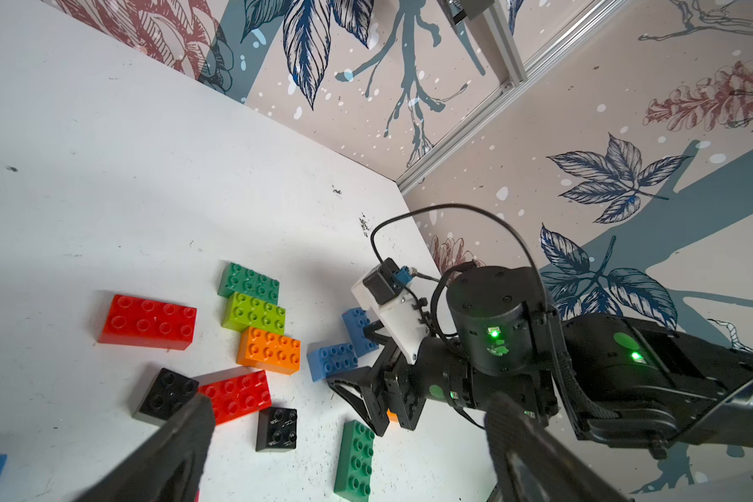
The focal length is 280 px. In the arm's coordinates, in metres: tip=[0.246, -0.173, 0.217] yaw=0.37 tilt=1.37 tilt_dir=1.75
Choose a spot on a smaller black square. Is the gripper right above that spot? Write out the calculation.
Smaller black square: at (278, 418)
Where the gripper would land: (151, 493)
Error right in the picture ≈ 0.079 m
Error up in the picture ≈ 0.056 m
Picture right, in the arm's axes = (cos(yaw), sin(yaw)) = (cos(0.37), sin(0.37)) = (0.932, 0.362)
Picture up, in the arm's axes = (-sin(yaw), cos(yaw)) = (-0.362, 0.932)
Move = error right * picture right + error up * picture up = 0.079 * (0.932, 0.362) + 0.056 * (-0.362, 0.932) = (0.053, 0.081) m
Target = tip + move = (0.246, -0.173) + (0.053, 0.081) = (0.299, -0.092) m
Distance to move = sqrt(0.053^2 + 0.081^2) = 0.097 m
Lined up (within 0.02 m)? 0.097 >= 0.02, so no
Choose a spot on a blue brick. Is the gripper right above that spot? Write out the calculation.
Blue brick: at (331, 359)
Where the gripper would land: (151, 493)
Error right in the picture ≈ 0.144 m
Error up in the picture ≈ 0.135 m
Picture right, in the arm's axes = (cos(yaw), sin(yaw)) = (cos(0.37), sin(0.37)) = (0.932, 0.362)
Picture up, in the arm's axes = (-sin(yaw), cos(yaw)) = (-0.362, 0.932)
Move = error right * picture right + error up * picture up = 0.144 * (0.932, 0.362) + 0.135 * (-0.362, 0.932) = (0.085, 0.178) m
Target = tip + move = (0.246, -0.173) + (0.085, 0.178) = (0.331, 0.005) m
Distance to move = sqrt(0.085^2 + 0.178^2) = 0.197 m
Lined up (within 0.02 m)? 0.197 >= 0.02, so no
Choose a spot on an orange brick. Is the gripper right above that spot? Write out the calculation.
Orange brick: at (267, 350)
Where the gripper would land: (151, 493)
Error right in the picture ≈ 0.052 m
Error up in the picture ≈ 0.109 m
Picture right, in the arm's axes = (cos(yaw), sin(yaw)) = (cos(0.37), sin(0.37)) = (0.932, 0.362)
Picture up, in the arm's axes = (-sin(yaw), cos(yaw)) = (-0.362, 0.932)
Move = error right * picture right + error up * picture up = 0.052 * (0.932, 0.362) + 0.109 * (-0.362, 0.932) = (0.009, 0.120) m
Target = tip + move = (0.246, -0.173) + (0.009, 0.120) = (0.255, -0.053) m
Distance to move = sqrt(0.009^2 + 0.120^2) = 0.120 m
Lined up (within 0.02 m)? 0.120 >= 0.02, so no
